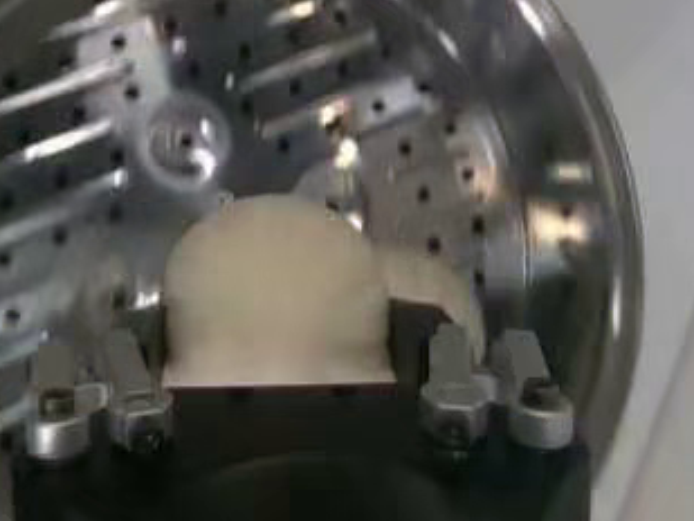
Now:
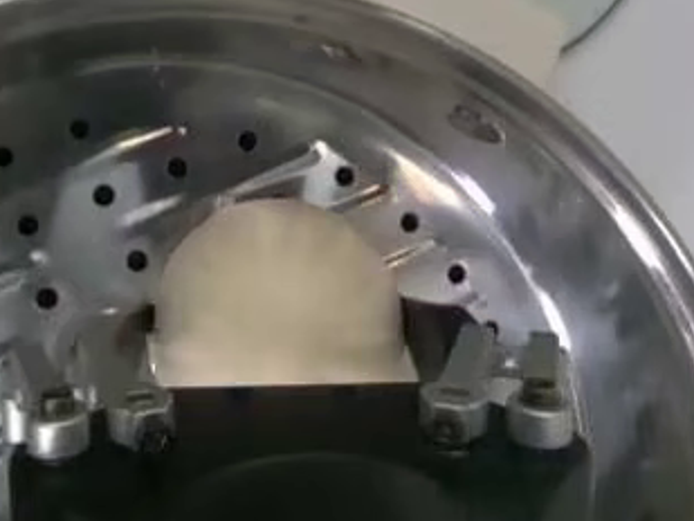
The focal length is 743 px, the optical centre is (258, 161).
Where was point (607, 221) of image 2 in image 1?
[512, 10]
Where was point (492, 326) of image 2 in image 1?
[448, 122]
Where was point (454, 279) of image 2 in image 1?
[419, 89]
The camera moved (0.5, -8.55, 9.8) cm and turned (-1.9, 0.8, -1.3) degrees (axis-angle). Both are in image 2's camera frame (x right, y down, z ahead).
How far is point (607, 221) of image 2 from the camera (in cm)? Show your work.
In image 1: (512, 10)
Lens distortion: small
Corrected for the turn = (512, 10) rotated by (1.9, -0.8, 1.3) degrees = (506, -9)
Shift in y = -9 - 221 = -230 px
Pixels from centre = -9 - 161 = -170 px
Depth = (focal length * move down - pixels from centre * move ahead) / shift = (743 * (-8.55) - (-170) * 9.8) / (-230) = (-6352.65 - (-1666)) / (-230) = -4686.65 / (-230) = 20.4 cm
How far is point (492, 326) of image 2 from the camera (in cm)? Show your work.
In image 1: (448, 122)
Lens distortion: small
Corrected for the turn = (448, 122) rotated by (1.9, -0.8, 1.3) degrees = (439, 102)
Shift in y = 102 - 326 = -224 px
Pixels from centre = 102 - 161 = -59 px
Depth = (focal length * move down - pixels from centre * move ahead) / shift = (743 * (-8.55) - (-59) * 9.8) / (-224) = (-6352.65 - (-578.2)) / (-224) = -5774.45 / (-224) = 25.8 cm
